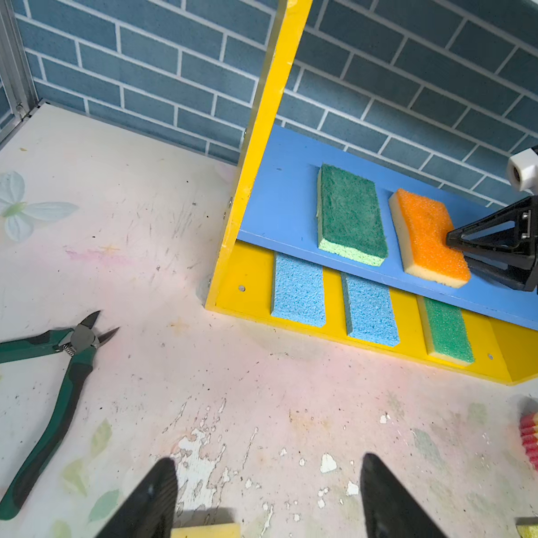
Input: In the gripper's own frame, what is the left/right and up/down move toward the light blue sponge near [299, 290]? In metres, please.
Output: Move the gripper 0.052 metres right and 0.100 metres down.
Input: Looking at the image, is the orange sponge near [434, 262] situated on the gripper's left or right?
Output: right
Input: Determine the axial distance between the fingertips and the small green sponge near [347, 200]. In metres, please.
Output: 0.276 metres in the pointing direction.
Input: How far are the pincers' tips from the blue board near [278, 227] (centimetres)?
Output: Around 23.9 centimetres, I'd say.
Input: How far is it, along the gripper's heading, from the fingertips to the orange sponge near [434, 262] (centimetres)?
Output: Something like 23.7 centimetres.
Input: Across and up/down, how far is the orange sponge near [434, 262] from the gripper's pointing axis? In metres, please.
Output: The alignment correction needed for the orange sponge near [434, 262] in the gripper's frame is 0.183 metres right and 0.028 metres down.
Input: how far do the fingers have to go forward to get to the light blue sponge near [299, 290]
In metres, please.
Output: 0.322 metres from the fingertips.
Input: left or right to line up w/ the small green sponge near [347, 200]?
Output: I'd say right.
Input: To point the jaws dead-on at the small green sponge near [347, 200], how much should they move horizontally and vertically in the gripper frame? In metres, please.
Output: Shift 0.094 metres right and 0.025 metres up.
